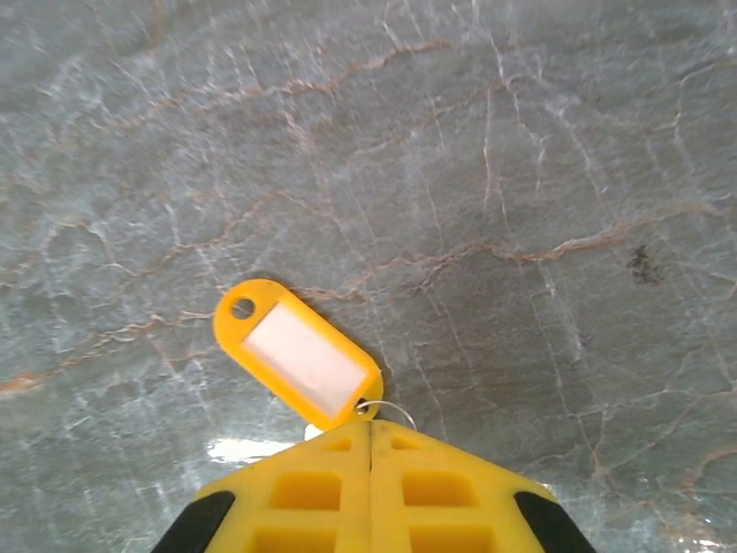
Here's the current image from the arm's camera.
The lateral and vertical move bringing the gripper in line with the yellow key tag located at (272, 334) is 27 millimetres left and 5 millimetres up.
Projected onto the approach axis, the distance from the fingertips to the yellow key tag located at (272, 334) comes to 33 millimetres.
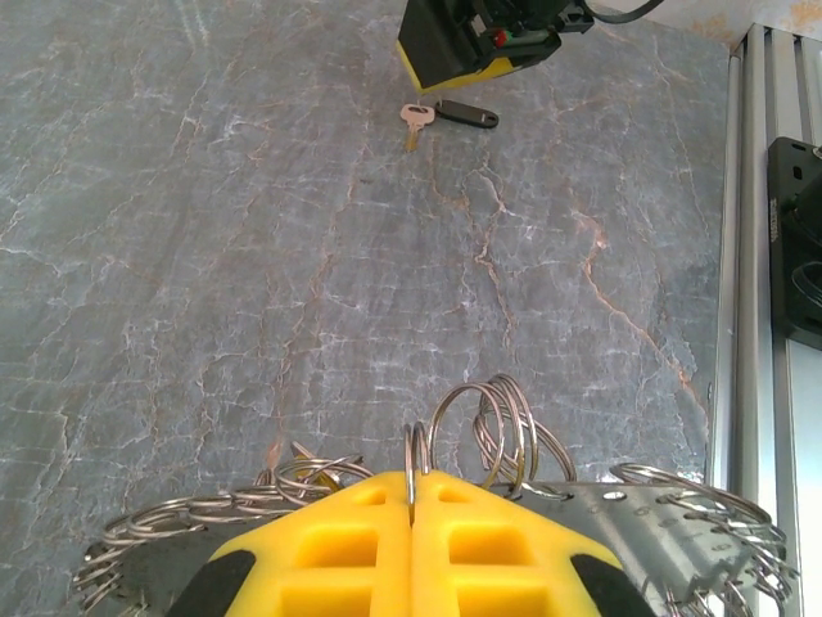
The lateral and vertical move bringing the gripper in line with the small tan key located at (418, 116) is 4 millimetres right and 38 millimetres up.
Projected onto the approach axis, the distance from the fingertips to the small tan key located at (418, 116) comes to 326 millimetres.
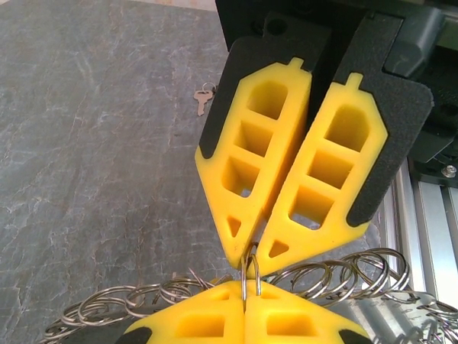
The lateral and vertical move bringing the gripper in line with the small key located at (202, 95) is 58 millimetres left and 3 millimetres up.
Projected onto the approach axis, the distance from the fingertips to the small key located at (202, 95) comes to 345 millimetres.
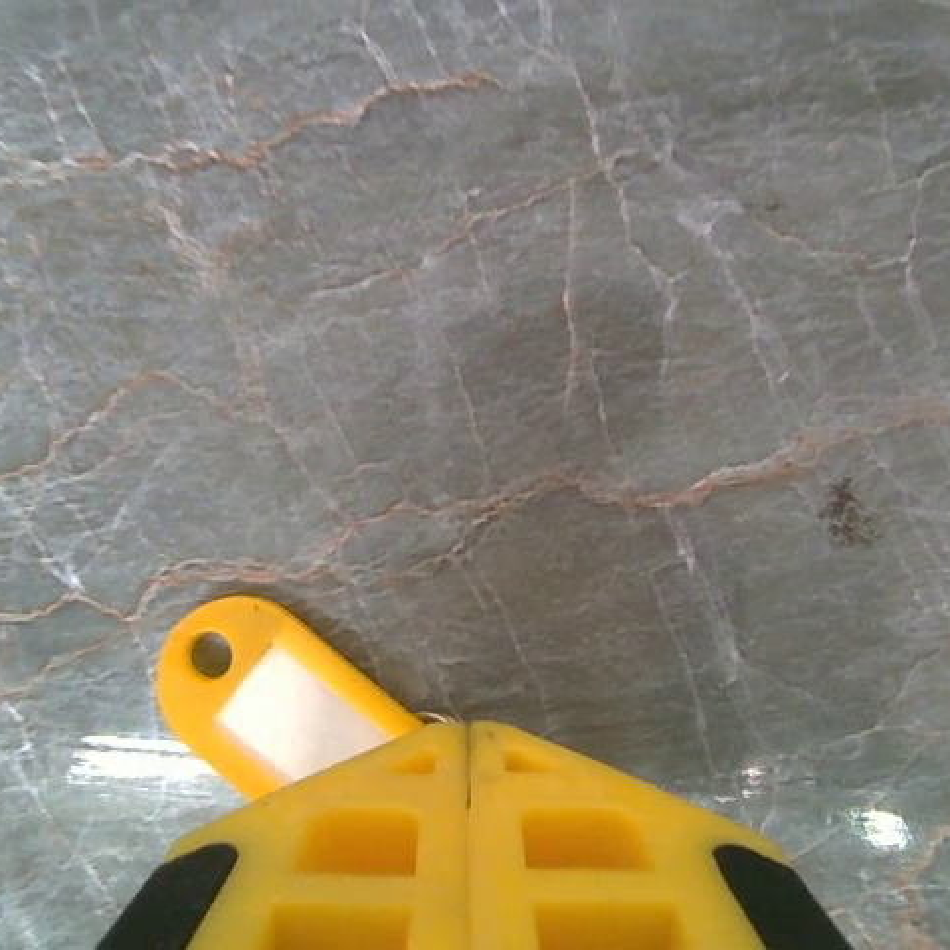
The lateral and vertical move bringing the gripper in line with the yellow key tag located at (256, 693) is 29 millimetres left and 0 millimetres up.
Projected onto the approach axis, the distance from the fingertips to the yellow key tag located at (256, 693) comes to 11 millimetres.
